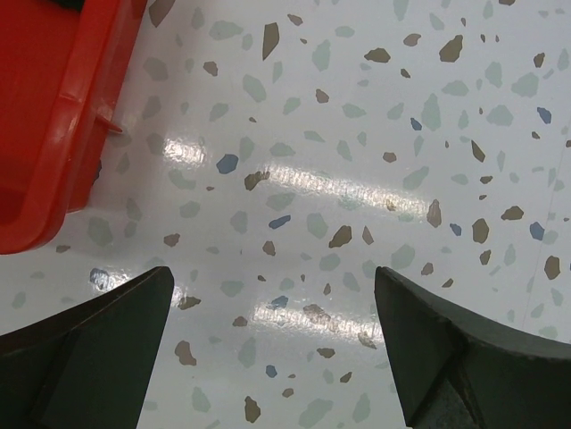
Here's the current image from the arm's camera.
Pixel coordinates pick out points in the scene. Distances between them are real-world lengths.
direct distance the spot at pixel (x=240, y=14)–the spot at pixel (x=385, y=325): 0.220 meters
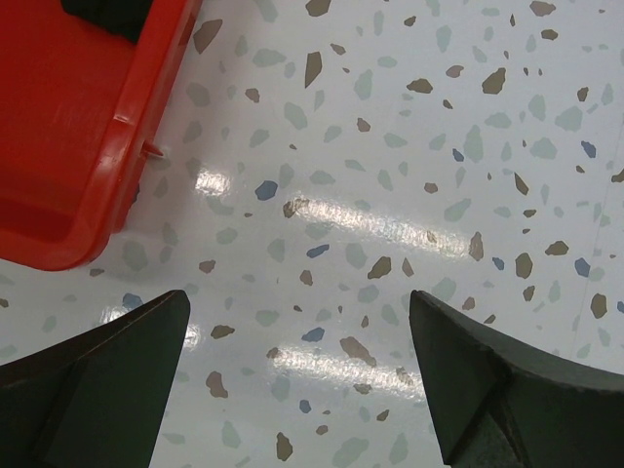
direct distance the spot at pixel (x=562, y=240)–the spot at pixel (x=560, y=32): 0.159 meters
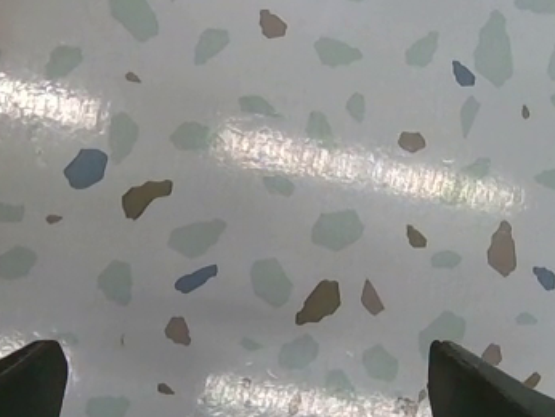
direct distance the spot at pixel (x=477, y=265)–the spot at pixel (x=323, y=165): 0.071 meters
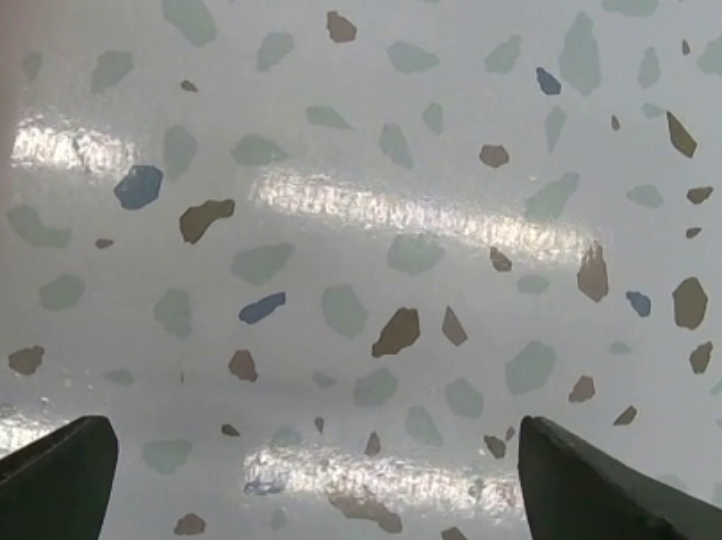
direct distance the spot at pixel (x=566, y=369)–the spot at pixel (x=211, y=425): 0.125 meters
